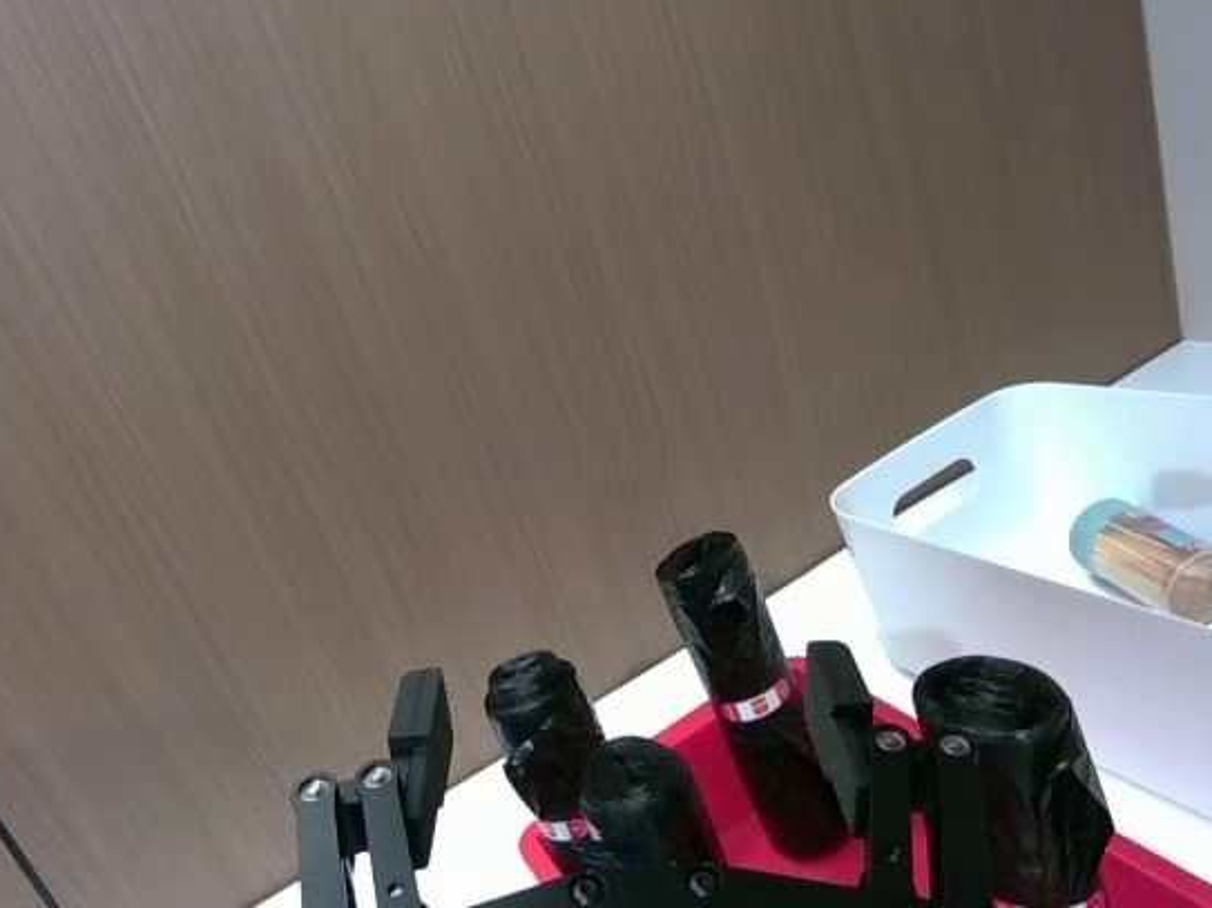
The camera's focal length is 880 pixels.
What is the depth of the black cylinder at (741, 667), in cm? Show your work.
Real size ≈ 16.3 cm
Opposite edges: (690, 540), (815, 852)
Apparent size = √((815 - 690)² + (852 - 540)²) = 336 px
Distance = focal length × real size / apparent size = 880 × 16.3 / 336 = 42.7 cm
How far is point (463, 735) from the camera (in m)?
0.567
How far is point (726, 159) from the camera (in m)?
0.596
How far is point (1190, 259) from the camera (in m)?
0.781
